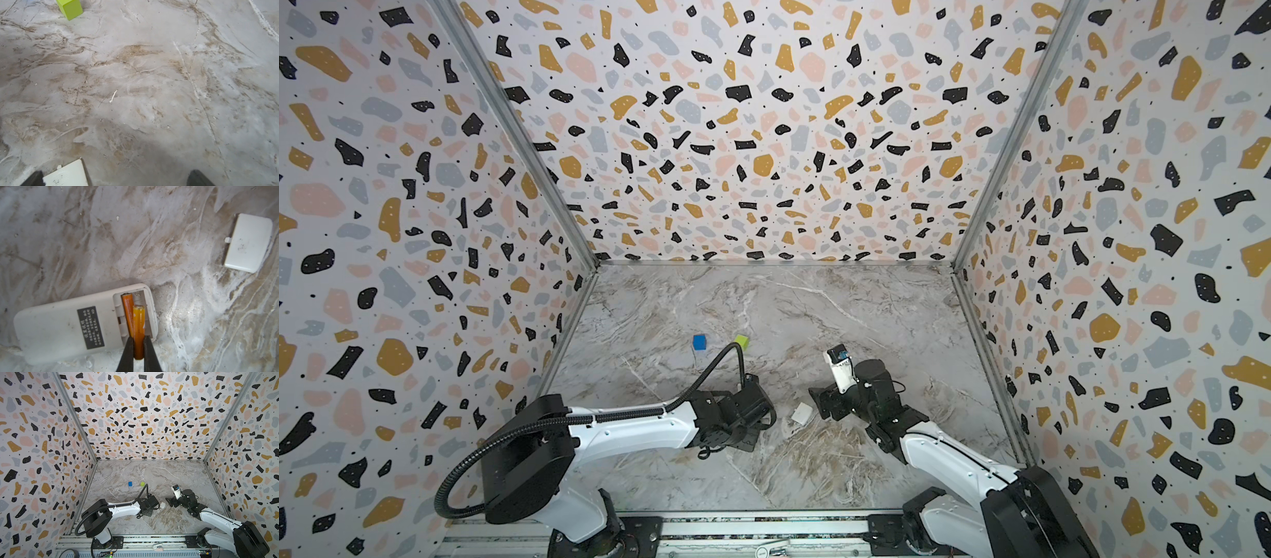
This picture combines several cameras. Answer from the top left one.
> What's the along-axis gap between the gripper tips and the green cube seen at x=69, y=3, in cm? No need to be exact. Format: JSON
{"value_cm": 23}
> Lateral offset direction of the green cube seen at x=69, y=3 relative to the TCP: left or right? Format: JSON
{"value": "left"}
